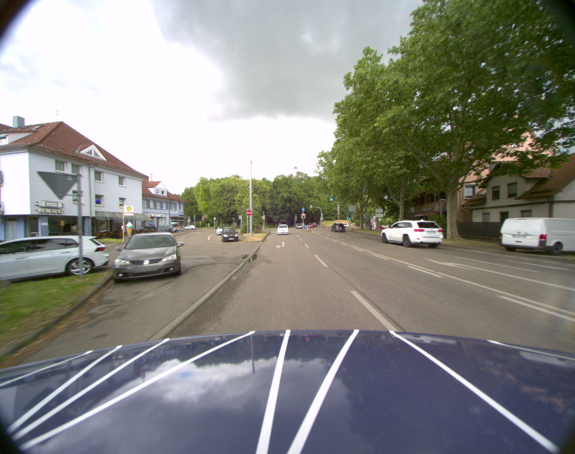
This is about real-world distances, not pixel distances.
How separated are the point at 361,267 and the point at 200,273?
6089mm

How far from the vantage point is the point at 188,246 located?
17.7 metres

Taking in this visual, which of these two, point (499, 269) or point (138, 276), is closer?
point (138, 276)

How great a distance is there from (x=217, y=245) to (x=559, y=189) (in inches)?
1075

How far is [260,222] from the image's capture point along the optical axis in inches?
1286

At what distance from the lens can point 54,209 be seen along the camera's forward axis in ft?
63.7

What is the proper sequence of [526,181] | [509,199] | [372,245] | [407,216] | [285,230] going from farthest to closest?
[407,216] → [285,230] → [509,199] → [526,181] → [372,245]

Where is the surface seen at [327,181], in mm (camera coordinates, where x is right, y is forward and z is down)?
(8061, 42076, -9860)

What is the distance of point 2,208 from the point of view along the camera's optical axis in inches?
726

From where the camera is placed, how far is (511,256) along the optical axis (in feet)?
33.8

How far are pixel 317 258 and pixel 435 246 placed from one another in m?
6.94

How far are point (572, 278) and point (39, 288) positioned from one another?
1524cm

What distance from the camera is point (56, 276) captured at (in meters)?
6.64

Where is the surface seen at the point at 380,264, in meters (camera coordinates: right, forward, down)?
(3.67, 8.11, 1.40)

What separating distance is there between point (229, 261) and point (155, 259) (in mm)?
4185

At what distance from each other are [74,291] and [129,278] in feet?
3.72

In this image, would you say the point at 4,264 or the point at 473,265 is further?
the point at 473,265

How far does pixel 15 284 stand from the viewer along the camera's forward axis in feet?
19.9

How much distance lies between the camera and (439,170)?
18.4 m

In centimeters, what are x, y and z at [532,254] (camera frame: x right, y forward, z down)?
(1365, 1130, 141)

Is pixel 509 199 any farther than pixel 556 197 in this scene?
Yes

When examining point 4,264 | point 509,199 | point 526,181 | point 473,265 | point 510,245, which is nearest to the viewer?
point 4,264

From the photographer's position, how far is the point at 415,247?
12013 mm
